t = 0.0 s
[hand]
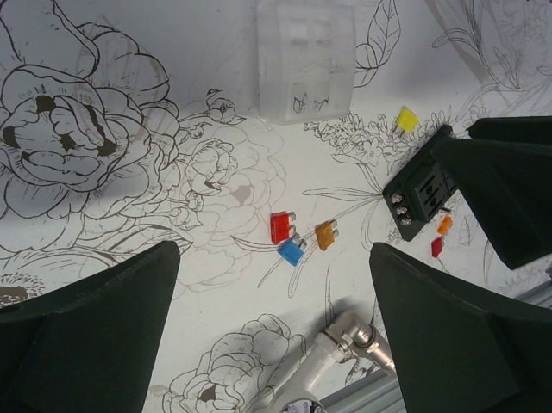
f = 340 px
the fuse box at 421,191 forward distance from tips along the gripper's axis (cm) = 9.7
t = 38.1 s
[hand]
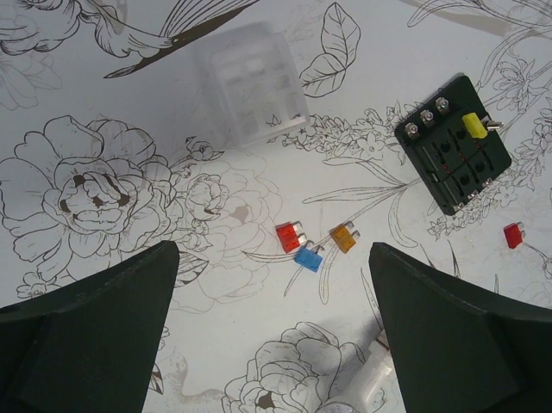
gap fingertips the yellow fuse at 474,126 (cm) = 18.1
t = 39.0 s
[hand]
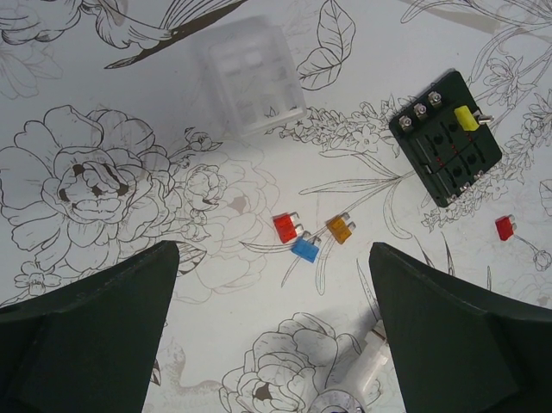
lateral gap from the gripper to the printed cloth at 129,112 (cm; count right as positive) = -8.8
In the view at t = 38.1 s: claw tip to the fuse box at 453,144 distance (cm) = 17.2
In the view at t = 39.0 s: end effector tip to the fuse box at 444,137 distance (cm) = 17.5
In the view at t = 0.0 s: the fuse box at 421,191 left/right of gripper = right
